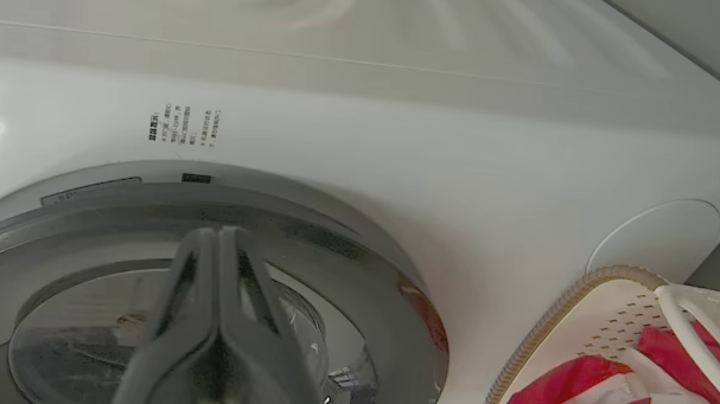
The z-distance from the camera to the spot at (110, 82) is 34.2 cm.
The spot at (268, 36) is at a depth of 42.8 cm.
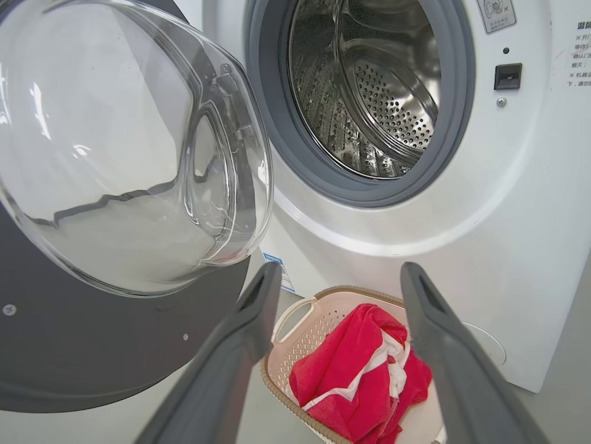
The z-distance from the camera to the spot at (36, 388) is 21.1 cm.
The spot at (271, 377) is at a depth of 45.6 cm.
